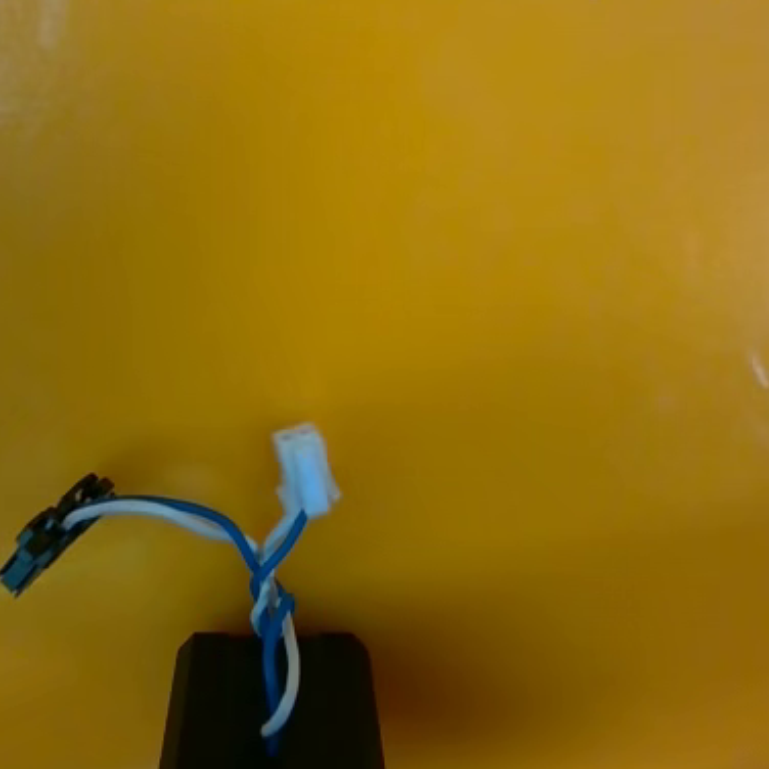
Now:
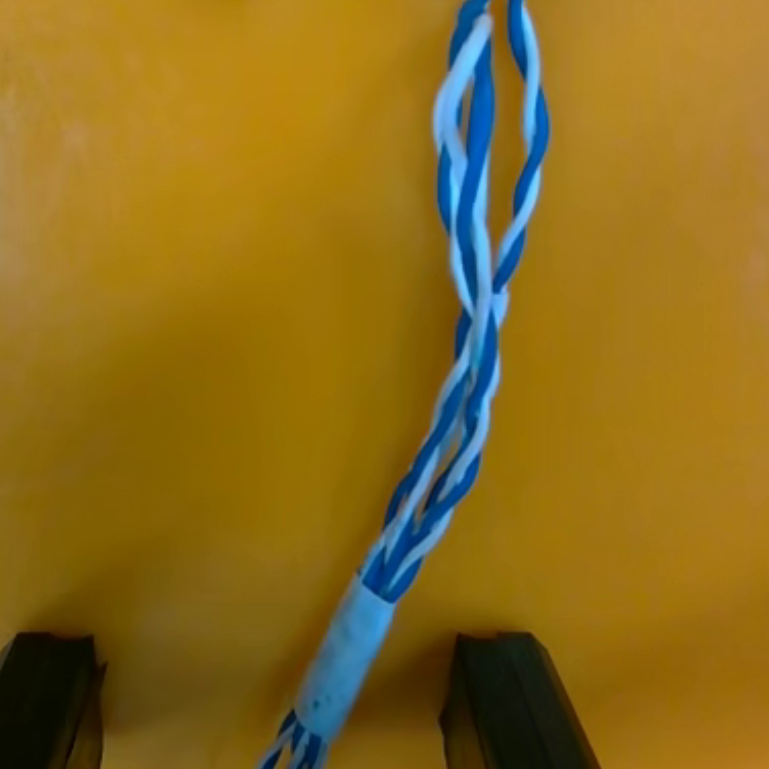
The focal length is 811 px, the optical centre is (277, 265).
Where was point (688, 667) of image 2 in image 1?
[643, 574]
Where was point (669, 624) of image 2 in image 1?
[646, 520]
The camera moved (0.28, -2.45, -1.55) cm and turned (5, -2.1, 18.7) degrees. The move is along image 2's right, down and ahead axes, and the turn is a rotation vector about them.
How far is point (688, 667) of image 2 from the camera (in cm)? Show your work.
In image 1: (643, 574)
Lens distortion: small
With the camera's turn undone = (643, 574) rotated by (-5, 2.1, -18.7) degrees = (788, 516)
Shift in y = 516 - 667 = -151 px
Pixels from centre = 516 - 265 = 251 px
Depth = (focal length * move down - pixels from centre * move ahead) / shift = (811 * (-2.45) - 251 * (-1.55)) / (-151) = (-1986.95 - (-389.05)) / (-151) = -1597.9 / (-151) = 10.6 cm
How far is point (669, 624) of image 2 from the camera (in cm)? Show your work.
In image 1: (646, 520)
Lens distortion: small
With the camera's turn undone = (646, 520) rotated by (-5, 2.1, -18.7) degrees = (769, 460)
Shift in y = 460 - 624 = -164 px
Pixels from centre = 460 - 265 = 195 px
Depth = (focal length * move down - pixels from centre * move ahead) / shift = (811 * (-2.45) - 195 * (-1.55)) / (-164) = (-1986.95 - (-302.25)) / (-164) = -1684.7 / (-164) = 10.3 cm
